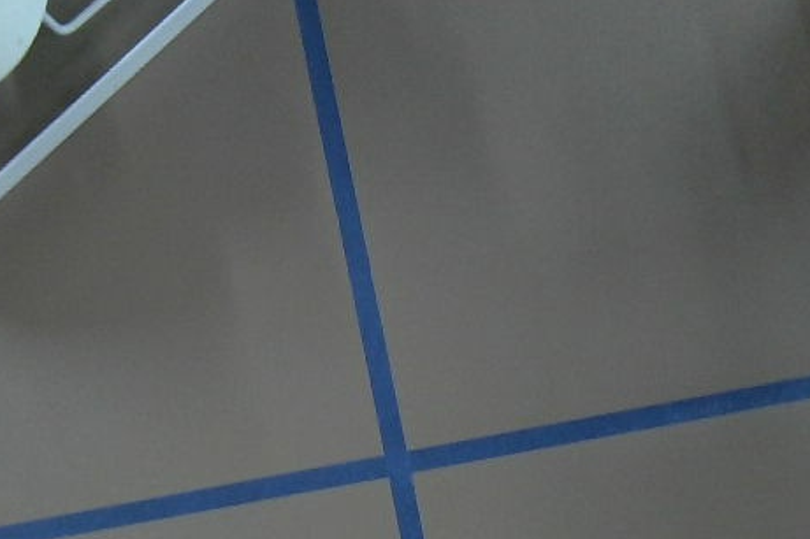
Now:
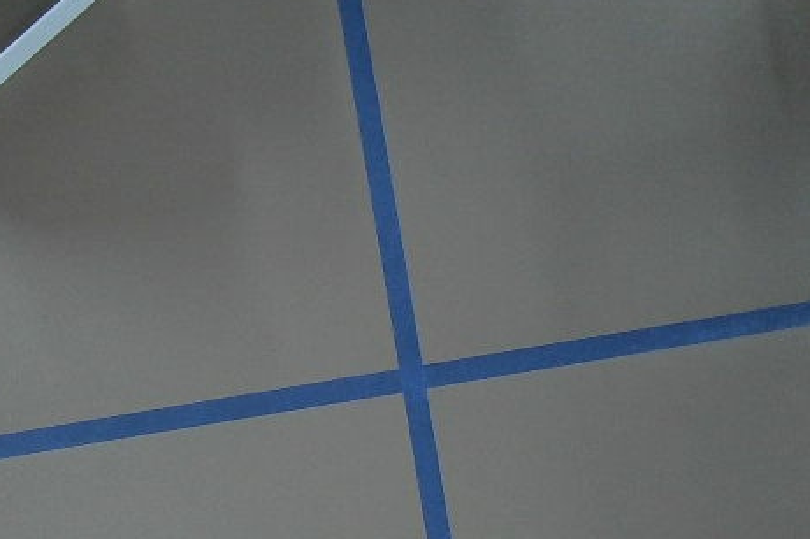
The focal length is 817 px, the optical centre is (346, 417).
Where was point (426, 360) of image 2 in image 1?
[410, 446]
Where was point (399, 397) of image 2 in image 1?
[386, 482]
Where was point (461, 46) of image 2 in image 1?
[435, 146]
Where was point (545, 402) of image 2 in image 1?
[525, 485]
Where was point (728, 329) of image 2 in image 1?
[700, 409]
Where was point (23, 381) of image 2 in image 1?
[27, 476]
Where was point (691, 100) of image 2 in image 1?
[658, 191]
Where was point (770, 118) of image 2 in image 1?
[735, 206]
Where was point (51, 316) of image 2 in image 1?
[53, 413]
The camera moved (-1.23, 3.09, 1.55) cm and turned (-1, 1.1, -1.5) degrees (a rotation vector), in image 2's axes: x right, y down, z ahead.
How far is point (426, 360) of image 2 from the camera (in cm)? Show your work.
Match in image 1: (410, 446)
Lens distortion: small
With the camera's turn undone = (410, 446) rotated by (1, -1.1, 1.5) degrees = (394, 433)
Parallax in y = 433 - 360 = 73 px
Pixels from centre = 433 - 417 = 16 px
Depth = (focal length * move down - pixels from centre * move ahead) / parallax = (817 * 3.09 - 16 * 1.55) / 73 = (2524.53 - 24.8) / 73 = 2499.73 / 73 = 34.2 cm
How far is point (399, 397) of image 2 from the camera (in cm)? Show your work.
Match in image 1: (386, 482)
Lens distortion: small
With the camera's turn undone = (386, 482) rotated by (1, -1.1, 1.5) degrees = (369, 468)
Parallax in y = 468 - 397 = 71 px
Pixels from centre = 468 - 417 = 51 px
Depth = (focal length * move down - pixels from centre * move ahead) / parallax = (817 * 3.09 - 51 * 1.55) / 71 = (2524.53 - 79.05) / 71 = 2445.48 / 71 = 34.4 cm
